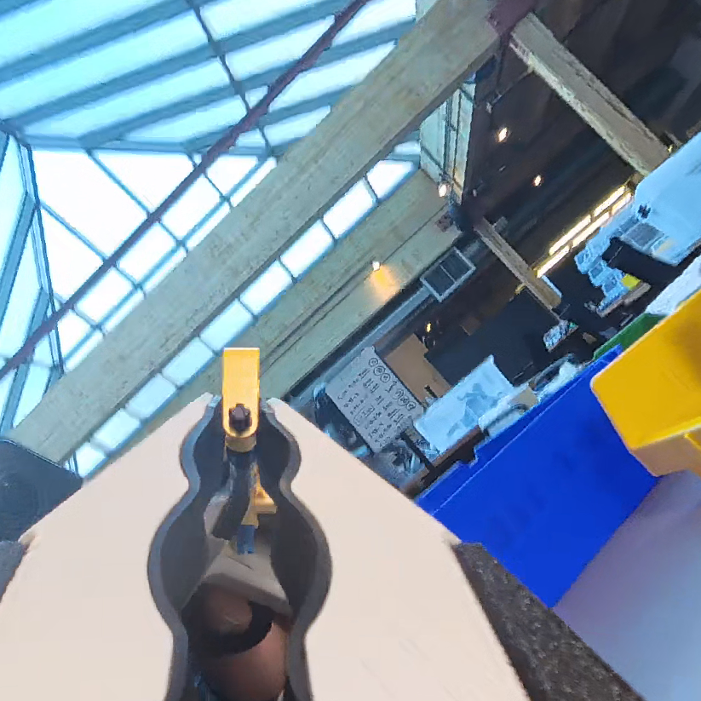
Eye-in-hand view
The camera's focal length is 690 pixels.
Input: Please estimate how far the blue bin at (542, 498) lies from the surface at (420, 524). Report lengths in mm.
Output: Close to 445 millimetres.
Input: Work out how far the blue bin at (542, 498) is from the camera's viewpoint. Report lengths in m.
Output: 0.517 metres from the camera.
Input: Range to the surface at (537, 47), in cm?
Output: Roughly 555.8 centimetres.
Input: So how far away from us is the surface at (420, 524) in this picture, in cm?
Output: That's 9.9 centimetres.
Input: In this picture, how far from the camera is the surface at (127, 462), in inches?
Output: It's roughly 4.1 inches from the lens.
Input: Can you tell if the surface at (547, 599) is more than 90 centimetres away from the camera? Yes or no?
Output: no
